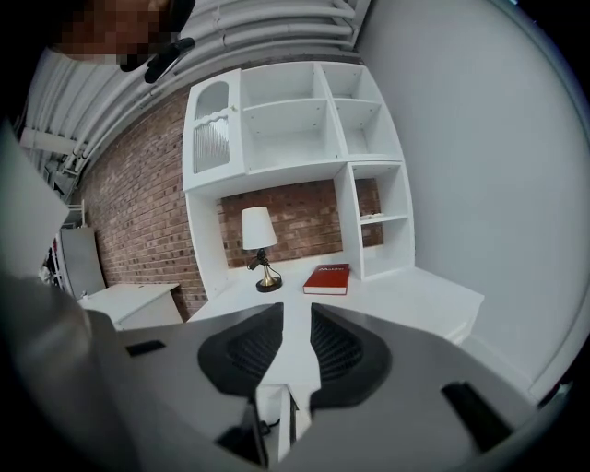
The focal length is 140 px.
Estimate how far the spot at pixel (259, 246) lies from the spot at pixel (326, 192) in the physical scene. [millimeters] approx. 536 mm
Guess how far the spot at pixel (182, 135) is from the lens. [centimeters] approx. 77.5 cm
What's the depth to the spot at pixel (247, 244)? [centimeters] approx. 57.3 cm
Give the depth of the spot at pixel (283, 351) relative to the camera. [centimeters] approx. 28.3 cm
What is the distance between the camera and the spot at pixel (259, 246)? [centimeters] approx. 56.4 cm
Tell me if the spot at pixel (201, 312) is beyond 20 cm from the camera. yes
